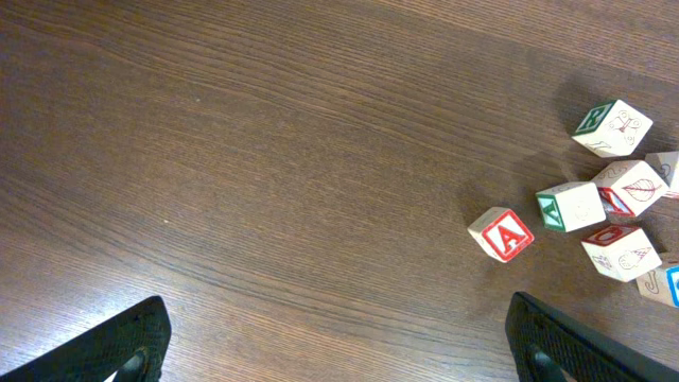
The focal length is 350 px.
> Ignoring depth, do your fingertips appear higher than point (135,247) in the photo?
no
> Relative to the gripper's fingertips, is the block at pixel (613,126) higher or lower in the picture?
higher
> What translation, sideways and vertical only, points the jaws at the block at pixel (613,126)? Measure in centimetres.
20.0 cm right / 0.5 cm up
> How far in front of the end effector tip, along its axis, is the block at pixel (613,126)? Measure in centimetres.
17.4 cm
